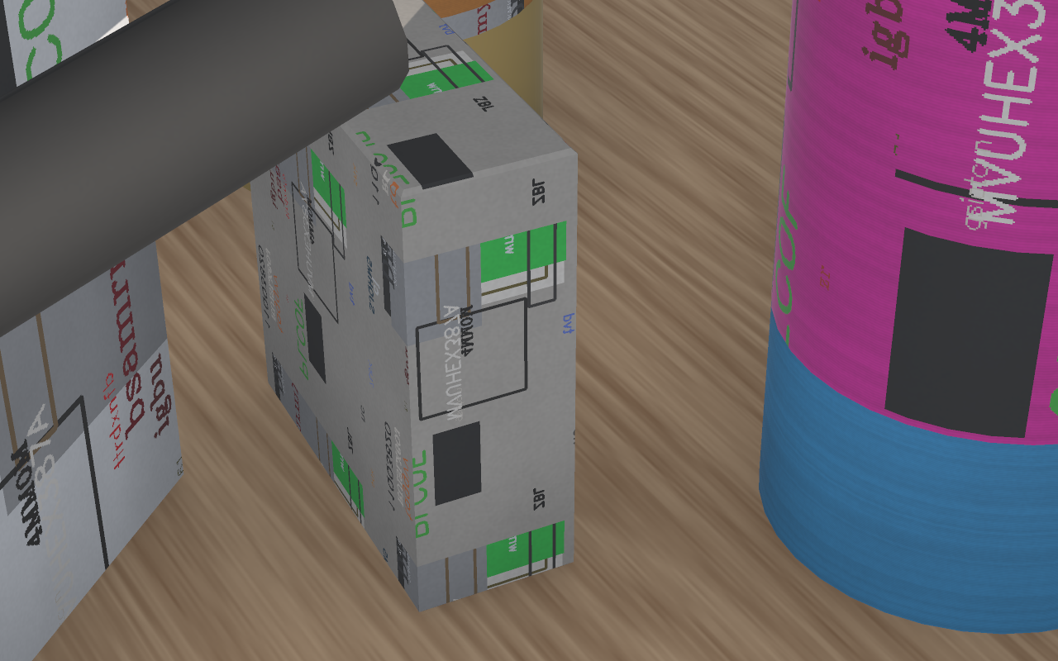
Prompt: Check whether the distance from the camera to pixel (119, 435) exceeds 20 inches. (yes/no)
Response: No

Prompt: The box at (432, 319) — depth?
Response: 13.1 inches

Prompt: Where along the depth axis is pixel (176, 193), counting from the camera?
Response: 9.2 inches

